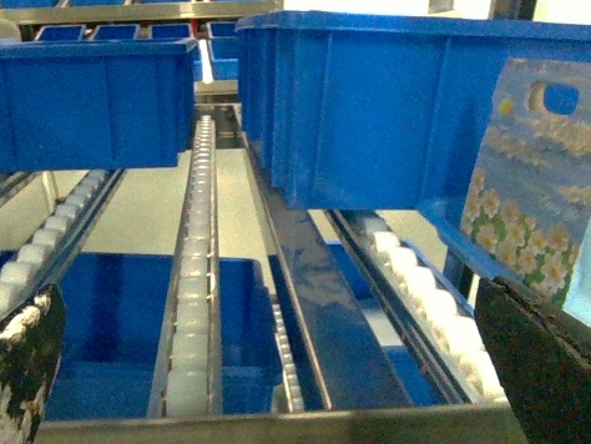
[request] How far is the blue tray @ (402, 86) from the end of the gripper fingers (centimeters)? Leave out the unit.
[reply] 36.3
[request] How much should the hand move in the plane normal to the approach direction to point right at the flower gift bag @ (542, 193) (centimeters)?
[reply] right by 18.5 and down by 9.4
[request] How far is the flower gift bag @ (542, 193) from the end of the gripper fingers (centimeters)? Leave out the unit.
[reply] 28.3
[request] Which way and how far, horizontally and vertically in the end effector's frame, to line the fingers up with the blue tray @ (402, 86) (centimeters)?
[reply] right by 13.2 and down by 7.3
